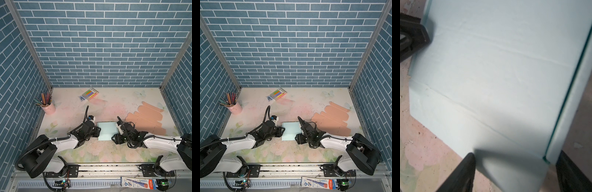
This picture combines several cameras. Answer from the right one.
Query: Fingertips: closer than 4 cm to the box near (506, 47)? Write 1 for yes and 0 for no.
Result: 0
